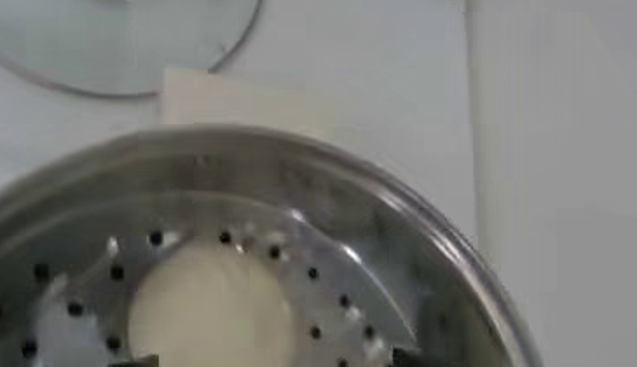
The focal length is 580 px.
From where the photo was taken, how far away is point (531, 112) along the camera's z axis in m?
0.554

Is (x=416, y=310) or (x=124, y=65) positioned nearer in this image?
(x=416, y=310)

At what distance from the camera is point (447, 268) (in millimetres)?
266

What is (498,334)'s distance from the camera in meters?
0.281

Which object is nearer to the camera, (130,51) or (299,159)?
(299,159)

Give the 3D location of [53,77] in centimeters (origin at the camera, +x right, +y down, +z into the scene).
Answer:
(-19.3, -7.7, 40.6)

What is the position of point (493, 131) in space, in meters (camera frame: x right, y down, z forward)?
(0.168, -0.049, 0.588)

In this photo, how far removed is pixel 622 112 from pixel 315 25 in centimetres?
25.9

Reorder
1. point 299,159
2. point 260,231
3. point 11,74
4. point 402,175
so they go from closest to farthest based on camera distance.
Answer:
1. point 299,159
2. point 260,231
3. point 11,74
4. point 402,175

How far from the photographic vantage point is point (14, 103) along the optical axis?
38.9cm

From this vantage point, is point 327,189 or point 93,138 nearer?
point 327,189

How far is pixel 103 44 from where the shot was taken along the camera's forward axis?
1.416ft

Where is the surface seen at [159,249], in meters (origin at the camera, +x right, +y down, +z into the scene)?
(-0.074, 0.030, 0.261)

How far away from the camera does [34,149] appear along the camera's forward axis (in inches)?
15.23

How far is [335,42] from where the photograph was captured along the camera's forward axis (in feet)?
1.763

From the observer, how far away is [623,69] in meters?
0.483

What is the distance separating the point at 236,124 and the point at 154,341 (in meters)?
0.102

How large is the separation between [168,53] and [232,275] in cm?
25.2

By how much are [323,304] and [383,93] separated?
30.6 cm

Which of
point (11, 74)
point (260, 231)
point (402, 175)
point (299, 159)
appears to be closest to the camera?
point (299, 159)

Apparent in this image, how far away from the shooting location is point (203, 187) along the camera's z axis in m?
0.259

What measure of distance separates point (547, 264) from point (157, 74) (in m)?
0.361

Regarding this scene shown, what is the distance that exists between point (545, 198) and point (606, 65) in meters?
0.116
